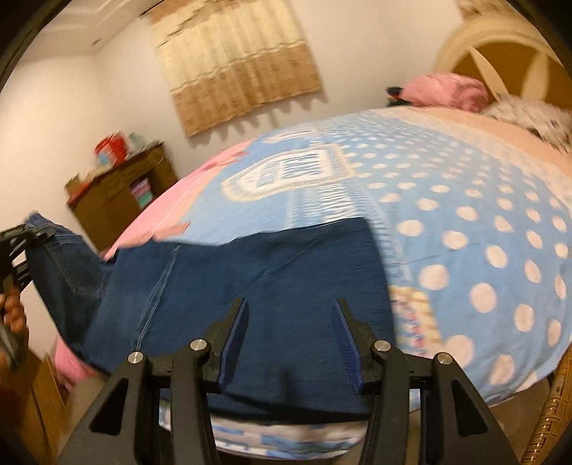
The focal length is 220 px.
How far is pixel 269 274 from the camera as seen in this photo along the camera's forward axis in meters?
0.218

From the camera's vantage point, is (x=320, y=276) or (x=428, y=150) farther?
(x=428, y=150)

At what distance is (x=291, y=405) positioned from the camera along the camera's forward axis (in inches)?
4.49

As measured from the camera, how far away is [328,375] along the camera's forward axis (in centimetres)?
12.6

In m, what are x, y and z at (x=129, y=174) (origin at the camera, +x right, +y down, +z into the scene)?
(-1.445, -0.659, 1.535)

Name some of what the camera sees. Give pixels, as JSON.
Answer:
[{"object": "pink pillow", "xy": [447, 89]}, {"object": "wicker chair", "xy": [551, 422]}]

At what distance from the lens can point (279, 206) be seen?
0.350m

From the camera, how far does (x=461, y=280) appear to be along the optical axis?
0.153 metres

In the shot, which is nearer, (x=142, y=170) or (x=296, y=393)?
(x=296, y=393)

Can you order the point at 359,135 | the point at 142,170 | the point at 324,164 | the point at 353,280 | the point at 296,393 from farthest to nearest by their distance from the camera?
the point at 142,170 → the point at 359,135 → the point at 324,164 → the point at 353,280 → the point at 296,393

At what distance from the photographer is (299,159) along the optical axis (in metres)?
0.568

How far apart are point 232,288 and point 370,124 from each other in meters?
0.934

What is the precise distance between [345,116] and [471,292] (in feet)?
4.859

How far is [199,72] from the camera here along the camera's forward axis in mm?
1594

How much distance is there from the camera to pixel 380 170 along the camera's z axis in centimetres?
37.7

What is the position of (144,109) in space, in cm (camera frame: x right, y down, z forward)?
(-169.4, -160.9, 179.6)

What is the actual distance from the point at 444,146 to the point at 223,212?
0.567 m

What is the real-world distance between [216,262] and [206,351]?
0.192m
